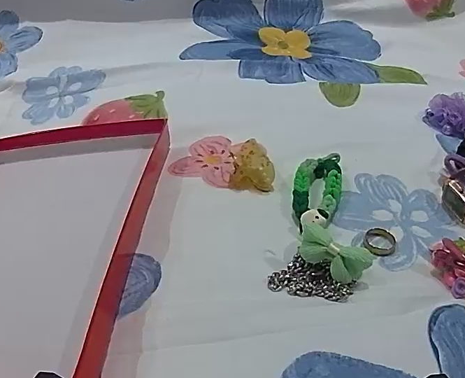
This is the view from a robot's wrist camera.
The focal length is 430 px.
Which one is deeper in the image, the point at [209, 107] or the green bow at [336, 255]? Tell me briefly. I think the point at [209, 107].
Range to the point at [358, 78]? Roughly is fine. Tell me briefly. Close to 53 cm.
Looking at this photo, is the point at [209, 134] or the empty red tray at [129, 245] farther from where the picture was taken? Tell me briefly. The point at [209, 134], I'd say.
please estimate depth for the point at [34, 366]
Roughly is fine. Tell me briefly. Approximately 20 cm.
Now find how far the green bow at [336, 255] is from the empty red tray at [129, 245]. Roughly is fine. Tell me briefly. Around 13 cm, point to point.
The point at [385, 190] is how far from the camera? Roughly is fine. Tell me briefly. 33 cm.
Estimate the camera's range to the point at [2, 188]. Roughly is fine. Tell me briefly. About 36 cm from the camera.
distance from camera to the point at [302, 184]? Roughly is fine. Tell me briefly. The point at [302, 184] sits about 32 cm away.
